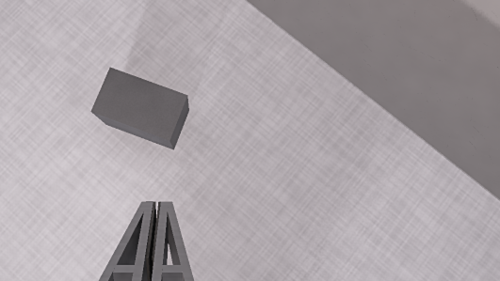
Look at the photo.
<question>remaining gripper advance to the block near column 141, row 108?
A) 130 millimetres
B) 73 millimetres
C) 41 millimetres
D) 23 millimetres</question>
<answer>A)</answer>
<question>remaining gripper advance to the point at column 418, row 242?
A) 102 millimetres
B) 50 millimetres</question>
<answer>A)</answer>
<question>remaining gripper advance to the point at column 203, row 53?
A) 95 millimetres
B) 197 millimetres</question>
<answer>B)</answer>
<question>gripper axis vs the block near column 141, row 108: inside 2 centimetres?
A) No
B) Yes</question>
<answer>A)</answer>
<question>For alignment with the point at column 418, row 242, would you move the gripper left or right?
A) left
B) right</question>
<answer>B)</answer>
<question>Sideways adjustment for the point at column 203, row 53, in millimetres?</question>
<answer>right: 20 millimetres</answer>
